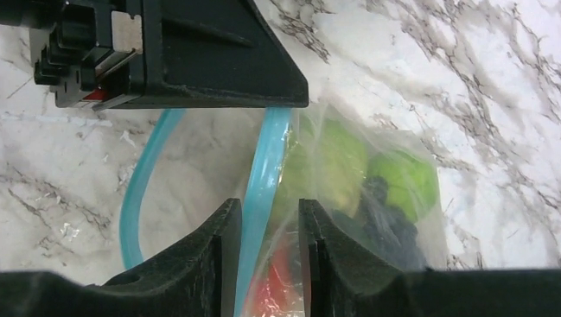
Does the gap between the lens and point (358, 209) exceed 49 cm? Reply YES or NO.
NO.
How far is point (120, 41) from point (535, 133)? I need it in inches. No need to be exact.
19 in.
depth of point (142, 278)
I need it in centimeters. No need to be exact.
7 cm.
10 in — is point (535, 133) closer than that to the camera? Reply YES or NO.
NO.
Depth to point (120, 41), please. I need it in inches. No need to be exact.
4 in.
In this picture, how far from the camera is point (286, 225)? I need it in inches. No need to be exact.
10 in.
